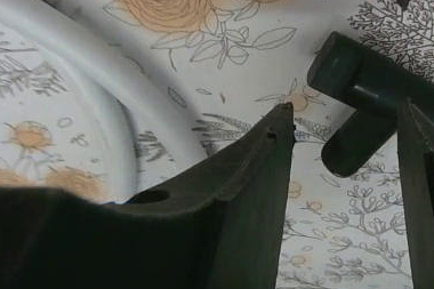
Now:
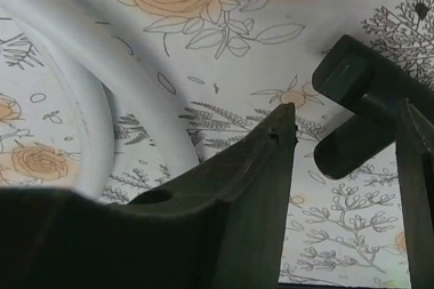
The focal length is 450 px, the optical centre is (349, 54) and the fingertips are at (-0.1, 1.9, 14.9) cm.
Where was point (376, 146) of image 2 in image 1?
[378, 140]
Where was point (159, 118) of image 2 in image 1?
[174, 132]
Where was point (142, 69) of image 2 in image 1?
[153, 85]
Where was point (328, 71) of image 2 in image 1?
[319, 66]
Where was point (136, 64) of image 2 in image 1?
[147, 81]
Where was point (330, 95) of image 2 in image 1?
[324, 89]
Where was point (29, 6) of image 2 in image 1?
[46, 30]
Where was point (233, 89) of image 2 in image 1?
[238, 97]
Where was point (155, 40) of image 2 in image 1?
[162, 56]
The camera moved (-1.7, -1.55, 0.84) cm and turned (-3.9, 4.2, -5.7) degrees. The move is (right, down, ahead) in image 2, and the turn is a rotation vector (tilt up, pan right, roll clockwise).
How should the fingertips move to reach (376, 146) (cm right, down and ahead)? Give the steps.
In image 1: (378, 140)
Lens distortion: small
With the camera's turn undone = (378, 140) rotated by (3.9, -4.2, 5.7) degrees = (338, 109)
Shift in x = 338 - 376 = -38 px
Pixels from centre = 338 - 349 = -11 px
Depth = (focal length * move right - pixels from centre * move ahead) / shift = (450 * (-1.7) - (-11) * 0.84) / (-38) = (-765 - (-9.24)) / (-38) = -755.76 / (-38) = 19.9 cm
Right of the camera = (x - centre x) * depth / focal length = (376 - 349) * 19.9 / 450 = 1.2 cm
Down from the camera = (y - centre y) * depth / focal length = (146 - 54) * 19.9 / 450 = 4.1 cm
Offset = (right, down, depth) - fingertips = (1.2, 4.1, 19.9) - (-0.1, 1.9, 14.9) = (1.3, 2.2, 5.0) cm
Between the fingers? no
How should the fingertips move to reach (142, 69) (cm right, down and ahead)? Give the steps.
In image 1: (153, 85)
Lens distortion: small
With the camera's turn undone = (153, 85) rotated by (3.9, -4.2, 5.7) degrees = (112, 33)
Shift in y = 33 - 69 = -36 px
Pixels from centre = 33 - 54 = -21 px
Depth = (focal length * move down - pixels from centre * move ahead) / shift = (450 * (-1.55) - (-21) * 0.84) / (-36) = (-697.5 - (-17.64)) / (-36) = -679.86 / (-36) = 18.9 cm
Right of the camera = (x - centre x) * depth / focal length = (142 - 349) * 18.9 / 450 = -8.7 cm
Down from the camera = (y - centre y) * depth / focal length = (69 - 54) * 18.9 / 450 = 0.6 cm
Offset = (right, down, depth) - fingertips = (-8.7, 0.6, 18.9) - (-0.1, 1.9, 14.9) = (-8.6, -1.3, 4.0) cm
Between the fingers? no
